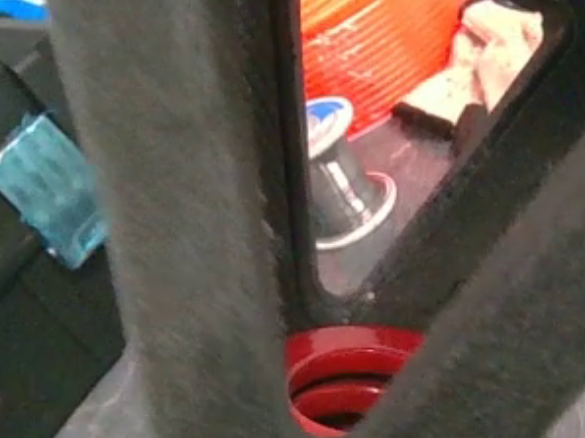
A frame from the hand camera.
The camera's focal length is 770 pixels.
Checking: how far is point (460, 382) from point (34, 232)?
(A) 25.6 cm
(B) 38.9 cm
B

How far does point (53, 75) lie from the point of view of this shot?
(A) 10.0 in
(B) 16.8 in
B

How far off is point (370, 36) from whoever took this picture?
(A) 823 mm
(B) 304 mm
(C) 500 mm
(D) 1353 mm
C

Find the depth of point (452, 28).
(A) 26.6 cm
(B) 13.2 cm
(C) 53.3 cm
C

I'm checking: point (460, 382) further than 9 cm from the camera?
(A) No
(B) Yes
A

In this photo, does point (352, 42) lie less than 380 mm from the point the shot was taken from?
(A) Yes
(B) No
B

